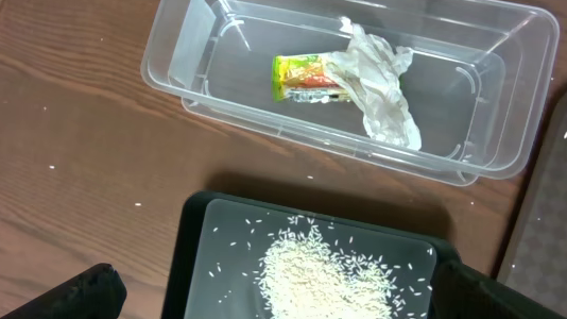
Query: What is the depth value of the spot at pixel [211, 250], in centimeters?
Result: 38.3cm
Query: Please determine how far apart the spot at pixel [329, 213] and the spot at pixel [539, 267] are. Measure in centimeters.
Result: 20.5cm
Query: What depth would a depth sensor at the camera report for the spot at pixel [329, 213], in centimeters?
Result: 37.1cm
